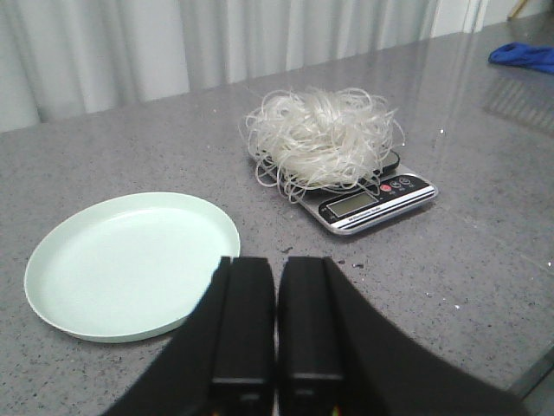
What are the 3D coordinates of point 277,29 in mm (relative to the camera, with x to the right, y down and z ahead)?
(-1, -312, 833)

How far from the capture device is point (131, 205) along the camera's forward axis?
0.45m

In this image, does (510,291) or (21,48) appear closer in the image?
(510,291)

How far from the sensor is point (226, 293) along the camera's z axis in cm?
9.6

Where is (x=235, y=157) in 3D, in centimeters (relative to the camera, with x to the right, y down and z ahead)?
(-5.6, -4.2, 57.0)

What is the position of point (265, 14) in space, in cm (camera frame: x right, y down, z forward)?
(-2.4, -33.0, 80.7)

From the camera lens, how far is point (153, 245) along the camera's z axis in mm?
416

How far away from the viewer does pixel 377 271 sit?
0.39 meters

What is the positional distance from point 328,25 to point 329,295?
0.89 metres

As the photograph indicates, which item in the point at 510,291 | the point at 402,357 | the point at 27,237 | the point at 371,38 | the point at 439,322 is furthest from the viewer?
the point at 371,38

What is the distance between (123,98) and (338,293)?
71.4cm

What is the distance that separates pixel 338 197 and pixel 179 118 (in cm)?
33.1

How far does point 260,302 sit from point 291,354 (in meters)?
0.01

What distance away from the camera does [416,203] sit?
17.72 inches

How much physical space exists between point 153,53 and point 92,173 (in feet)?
0.89

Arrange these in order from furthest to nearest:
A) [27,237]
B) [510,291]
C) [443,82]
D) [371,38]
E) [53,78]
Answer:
1. [371,38]
2. [443,82]
3. [53,78]
4. [27,237]
5. [510,291]

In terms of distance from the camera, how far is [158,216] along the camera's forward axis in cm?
45.1

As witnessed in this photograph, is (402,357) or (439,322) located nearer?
(402,357)

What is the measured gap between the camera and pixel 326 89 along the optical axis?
78.2 cm

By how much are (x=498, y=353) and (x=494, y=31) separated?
1.04 metres

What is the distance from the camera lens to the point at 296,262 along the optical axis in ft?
0.38

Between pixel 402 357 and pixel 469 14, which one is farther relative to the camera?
pixel 469 14

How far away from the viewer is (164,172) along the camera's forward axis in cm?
53.7
